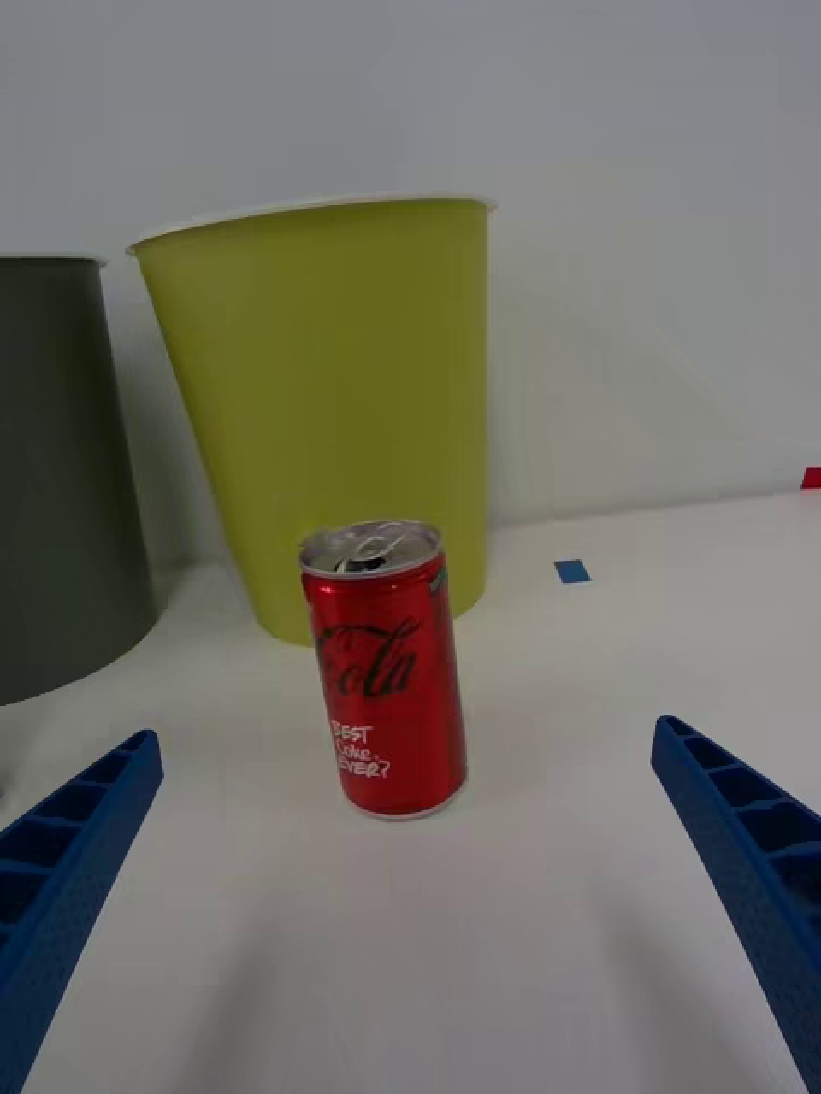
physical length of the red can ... 109 mm
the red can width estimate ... 49 mm
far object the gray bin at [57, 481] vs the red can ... the gray bin
